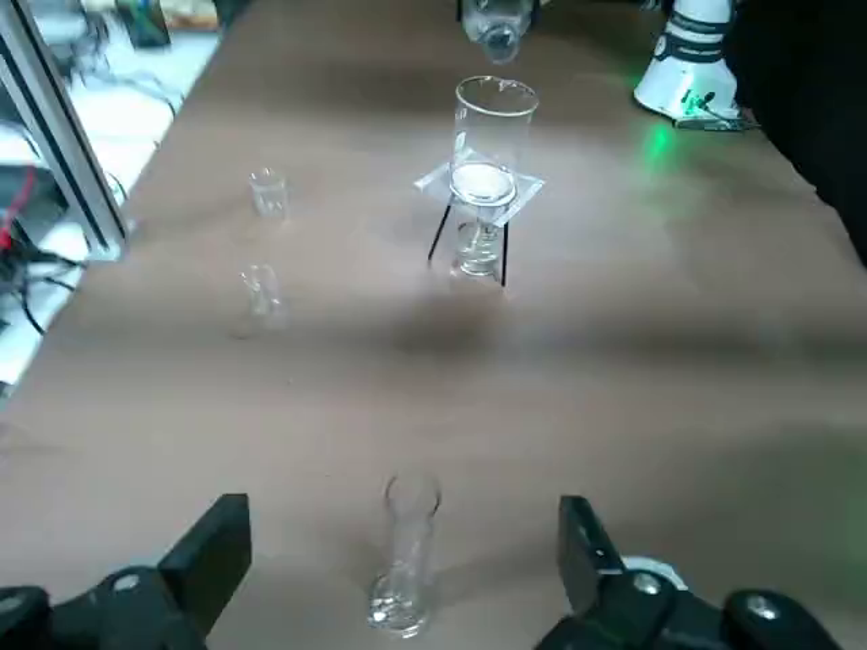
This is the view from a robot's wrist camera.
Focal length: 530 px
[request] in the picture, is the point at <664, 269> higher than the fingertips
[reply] yes
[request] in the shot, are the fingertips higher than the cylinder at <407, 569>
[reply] yes
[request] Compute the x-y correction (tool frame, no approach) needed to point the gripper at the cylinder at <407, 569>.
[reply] left: 2.3 cm, then down: 20.3 cm
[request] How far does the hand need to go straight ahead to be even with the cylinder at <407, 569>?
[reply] 29.4 cm
